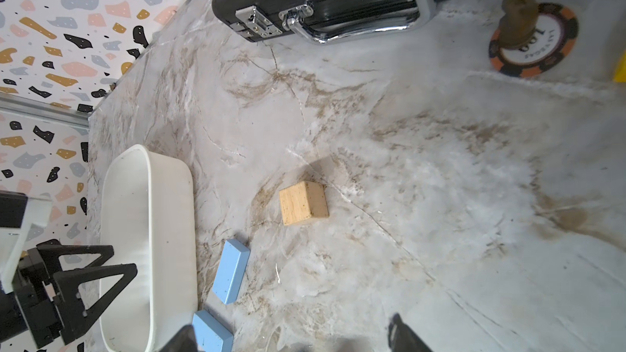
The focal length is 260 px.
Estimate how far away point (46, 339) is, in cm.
26.2
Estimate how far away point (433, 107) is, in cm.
18.7
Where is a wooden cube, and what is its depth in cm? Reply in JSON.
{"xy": [301, 198], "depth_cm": 21.5}
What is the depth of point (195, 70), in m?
0.388
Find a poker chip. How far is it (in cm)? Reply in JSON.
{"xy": [526, 61], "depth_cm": 15.5}
